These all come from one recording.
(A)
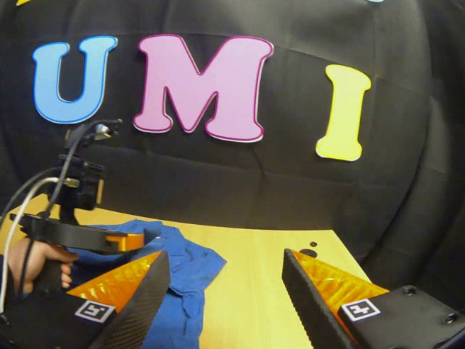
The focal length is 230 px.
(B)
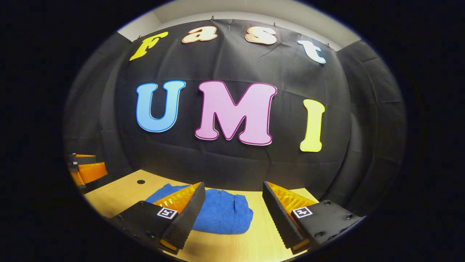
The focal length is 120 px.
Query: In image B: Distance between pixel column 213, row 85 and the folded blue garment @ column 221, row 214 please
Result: Estimated: 24.8 inches.
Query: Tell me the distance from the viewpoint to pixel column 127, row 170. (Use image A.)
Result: About 24.6 inches from the camera.
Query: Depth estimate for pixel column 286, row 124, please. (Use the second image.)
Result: It's 19.6 inches away.
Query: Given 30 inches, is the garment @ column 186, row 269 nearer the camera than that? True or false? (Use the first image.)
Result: True.
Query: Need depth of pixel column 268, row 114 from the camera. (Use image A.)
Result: I'd say 22.2 inches.
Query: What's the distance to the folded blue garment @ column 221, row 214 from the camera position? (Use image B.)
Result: Its depth is about 13.9 inches.
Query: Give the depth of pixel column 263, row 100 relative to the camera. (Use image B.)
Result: The camera is 18.9 inches from pixel column 263, row 100.
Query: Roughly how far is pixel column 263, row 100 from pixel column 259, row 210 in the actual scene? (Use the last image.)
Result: Approximately 21.7 inches.
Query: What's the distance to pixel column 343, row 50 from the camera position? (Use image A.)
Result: Somewhere near 20.1 inches.
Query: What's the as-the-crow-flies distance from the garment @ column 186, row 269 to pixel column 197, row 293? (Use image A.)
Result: 3.3 inches
